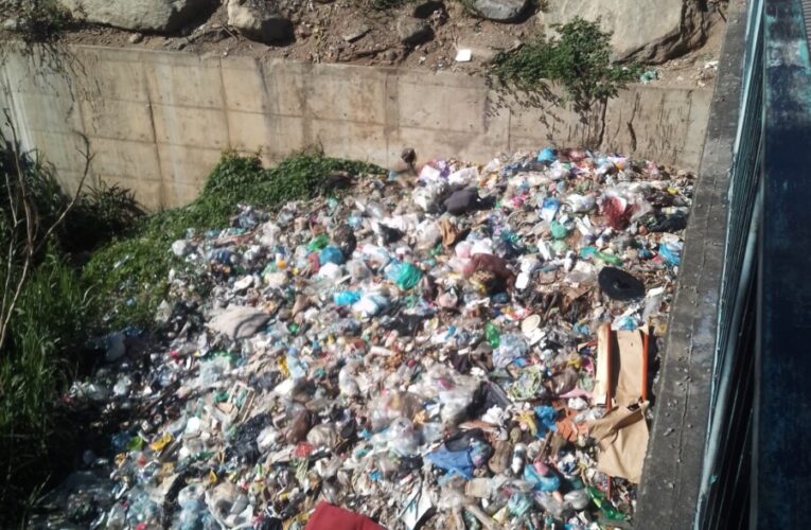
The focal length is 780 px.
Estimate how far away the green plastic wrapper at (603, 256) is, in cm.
530.5
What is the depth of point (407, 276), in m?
5.570
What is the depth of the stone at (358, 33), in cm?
714.8
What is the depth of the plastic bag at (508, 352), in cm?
479.7
